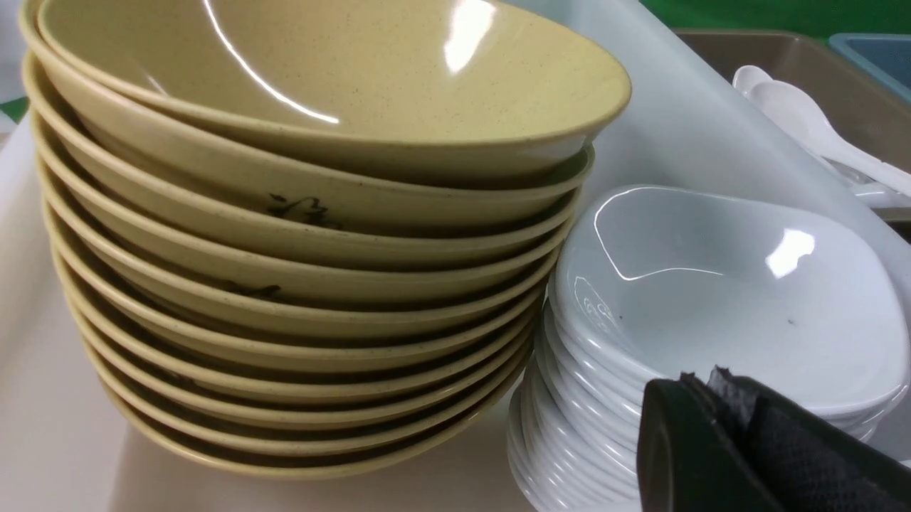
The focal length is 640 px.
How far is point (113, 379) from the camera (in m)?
0.241
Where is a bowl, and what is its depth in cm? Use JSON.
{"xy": [466, 93], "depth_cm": 33.8}
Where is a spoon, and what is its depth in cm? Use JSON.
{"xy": [786, 104], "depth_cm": 53.0}
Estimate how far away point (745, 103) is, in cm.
40.8
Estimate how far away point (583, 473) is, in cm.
25.8
